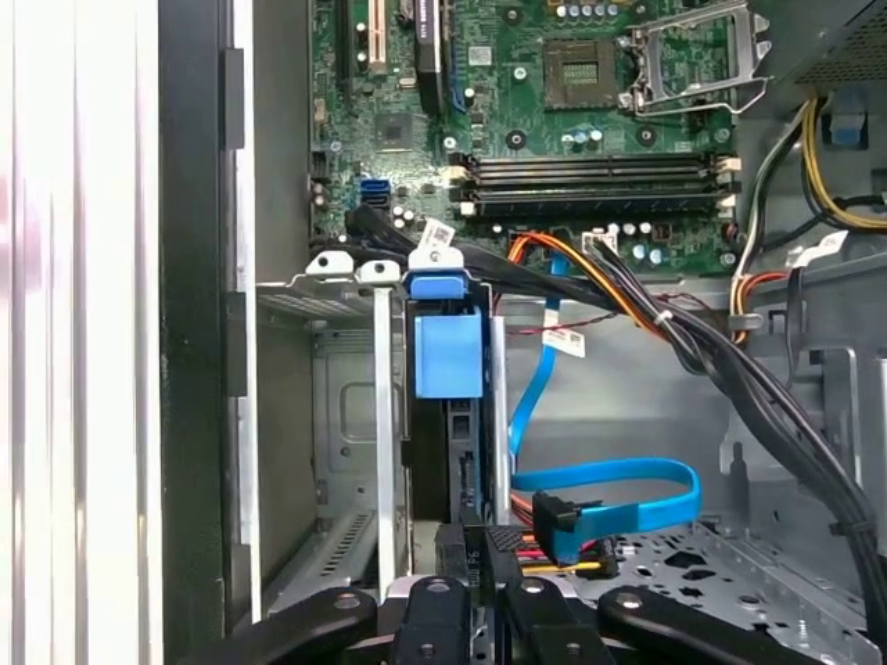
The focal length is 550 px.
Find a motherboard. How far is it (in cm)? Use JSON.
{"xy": [481, 117], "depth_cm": 31.9}
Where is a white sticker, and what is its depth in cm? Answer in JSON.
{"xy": [438, 234], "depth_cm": 24.4}
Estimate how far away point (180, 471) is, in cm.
16.0
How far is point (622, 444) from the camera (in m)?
0.33
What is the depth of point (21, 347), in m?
0.34
